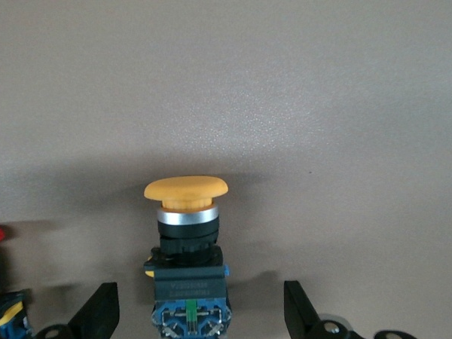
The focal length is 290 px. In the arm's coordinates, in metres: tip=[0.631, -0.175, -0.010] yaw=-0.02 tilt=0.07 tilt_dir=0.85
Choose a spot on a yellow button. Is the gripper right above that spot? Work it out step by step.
Yellow button: at (186, 227)
Going straight down, the gripper lands at: (201, 288)
Error right in the image: about -0.006 m
Error up in the image: about 0.040 m
Image right, in the arm's axes = (cos(yaw), sin(yaw)) = (cos(-0.02), sin(-0.02)) = (1.000, -0.020)
Image up, in the arm's axes = (-sin(yaw), cos(yaw)) = (0.020, 1.000)
Move = error right * image right + error up * image up = -0.006 * (1.000, -0.020) + 0.040 * (0.020, 1.000) = (-0.005, 0.040) m
New position = tip + move = (0.631, -0.175) + (-0.005, 0.040) = (0.626, -0.135) m
Distance to move = sqrt((-0.005)^2 + 0.040^2) = 0.040 m
Lined up (within 0.02 m)? 0.040 >= 0.02, so no
